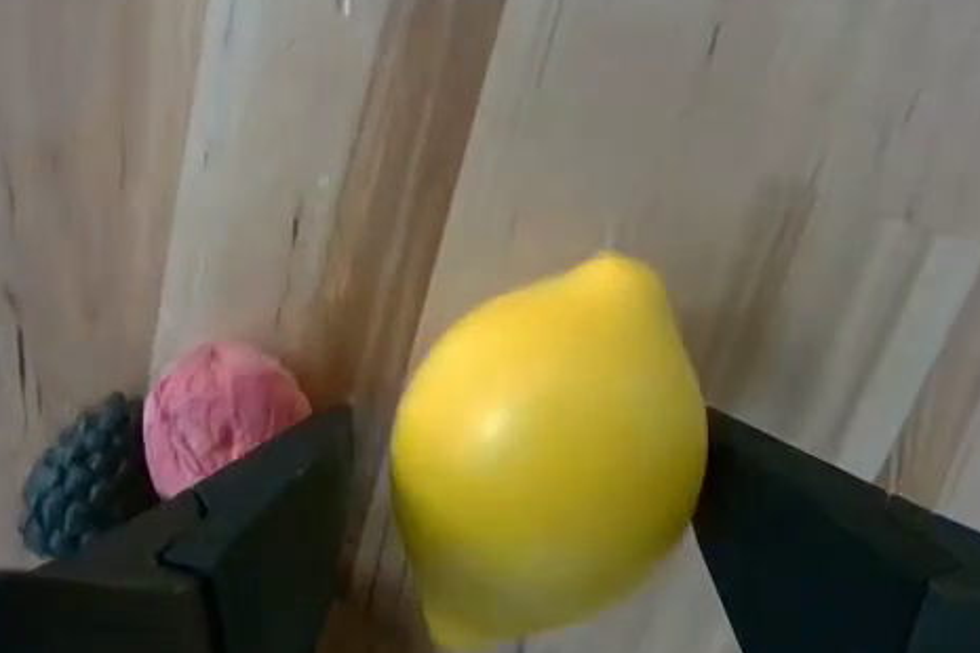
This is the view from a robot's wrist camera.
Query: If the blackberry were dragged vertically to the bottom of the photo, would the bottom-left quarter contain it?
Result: yes
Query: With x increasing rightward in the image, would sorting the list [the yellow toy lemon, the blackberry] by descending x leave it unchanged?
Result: yes
